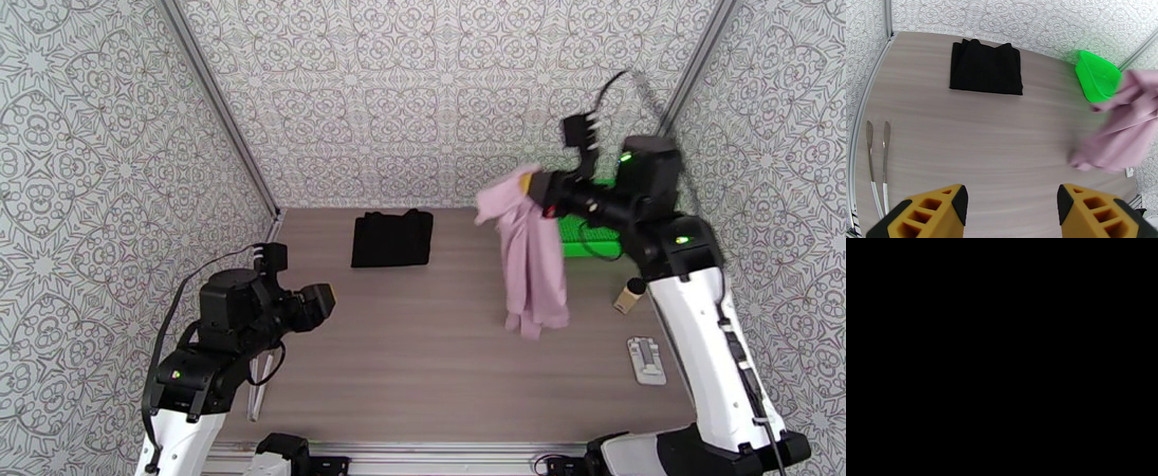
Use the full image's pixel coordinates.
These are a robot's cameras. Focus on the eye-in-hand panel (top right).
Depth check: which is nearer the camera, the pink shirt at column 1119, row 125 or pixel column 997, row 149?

pink shirt at column 1119, row 125

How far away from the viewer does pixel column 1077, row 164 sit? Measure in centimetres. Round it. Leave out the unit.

47

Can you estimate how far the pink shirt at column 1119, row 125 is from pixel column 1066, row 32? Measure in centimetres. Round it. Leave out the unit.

48

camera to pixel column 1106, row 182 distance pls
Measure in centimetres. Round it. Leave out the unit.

51

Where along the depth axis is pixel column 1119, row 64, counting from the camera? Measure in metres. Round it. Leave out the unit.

0.76

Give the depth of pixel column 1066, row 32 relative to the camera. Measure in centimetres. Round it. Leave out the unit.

59

